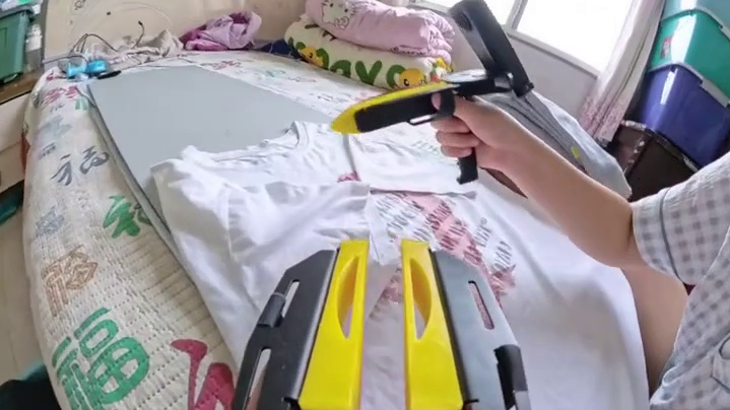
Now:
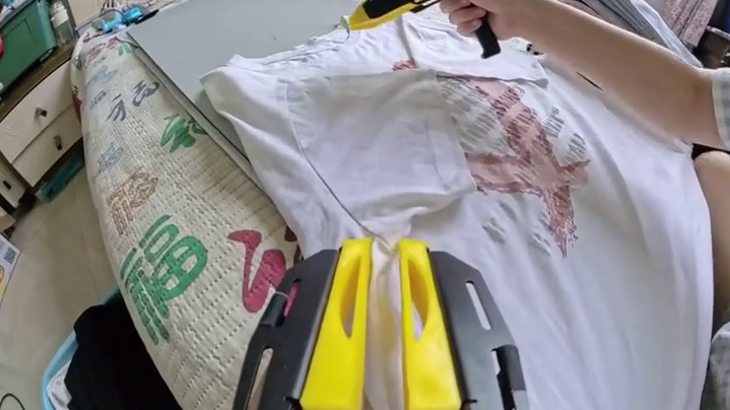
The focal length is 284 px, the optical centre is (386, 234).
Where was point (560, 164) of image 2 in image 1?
[490, 272]
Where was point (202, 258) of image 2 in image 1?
[143, 364]
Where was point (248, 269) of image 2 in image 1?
[193, 382]
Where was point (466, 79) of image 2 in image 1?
[403, 194]
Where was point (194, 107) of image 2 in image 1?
[141, 192]
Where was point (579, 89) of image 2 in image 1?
[504, 198]
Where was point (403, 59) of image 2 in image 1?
[347, 171]
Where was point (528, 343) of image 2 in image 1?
out of view
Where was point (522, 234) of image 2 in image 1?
hidden
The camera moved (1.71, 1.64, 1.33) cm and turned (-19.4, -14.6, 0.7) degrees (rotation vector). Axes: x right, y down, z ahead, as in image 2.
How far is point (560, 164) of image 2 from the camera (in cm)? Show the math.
Same point in image 1: (490, 272)
Lens distortion: too large to triangulate
Depth ≈ 27.4 cm
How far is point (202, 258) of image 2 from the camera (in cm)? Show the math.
Same point in image 1: (143, 364)
Lens distortion: too large to triangulate
Depth ≈ 21.0 cm
